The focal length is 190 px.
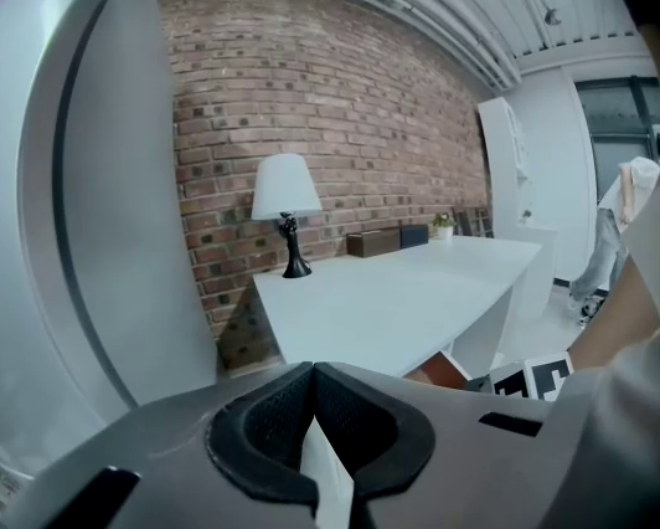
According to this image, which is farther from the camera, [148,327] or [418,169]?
[418,169]

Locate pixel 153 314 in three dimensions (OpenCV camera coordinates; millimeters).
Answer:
(-251, 71, 196)

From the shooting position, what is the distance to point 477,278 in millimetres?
433

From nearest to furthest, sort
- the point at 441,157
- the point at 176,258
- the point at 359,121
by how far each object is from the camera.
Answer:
the point at 176,258
the point at 359,121
the point at 441,157

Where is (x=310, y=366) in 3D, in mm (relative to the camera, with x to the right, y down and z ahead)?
(-10, 57, 96)

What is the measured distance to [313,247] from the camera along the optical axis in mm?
751

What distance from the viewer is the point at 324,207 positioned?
747 mm

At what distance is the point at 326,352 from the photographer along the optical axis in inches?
9.23

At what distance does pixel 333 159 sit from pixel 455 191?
0.982 metres

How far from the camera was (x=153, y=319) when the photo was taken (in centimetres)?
19.2

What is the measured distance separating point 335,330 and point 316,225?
533 millimetres

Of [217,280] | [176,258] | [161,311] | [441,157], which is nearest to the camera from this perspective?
[161,311]

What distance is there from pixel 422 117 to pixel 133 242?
1.427m

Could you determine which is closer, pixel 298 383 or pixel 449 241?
pixel 298 383

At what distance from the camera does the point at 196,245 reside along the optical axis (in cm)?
54.4

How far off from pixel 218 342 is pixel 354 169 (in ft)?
2.994

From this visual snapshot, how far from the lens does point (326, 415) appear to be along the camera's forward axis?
0.087 metres

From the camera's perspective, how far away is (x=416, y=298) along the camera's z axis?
36.6 cm

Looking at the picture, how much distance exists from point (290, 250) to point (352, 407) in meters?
0.528

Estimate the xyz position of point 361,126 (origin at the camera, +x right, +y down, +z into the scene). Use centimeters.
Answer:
(15.8, -63.8, 76.5)

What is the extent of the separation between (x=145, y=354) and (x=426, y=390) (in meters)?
0.272

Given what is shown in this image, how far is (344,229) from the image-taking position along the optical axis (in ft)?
2.639
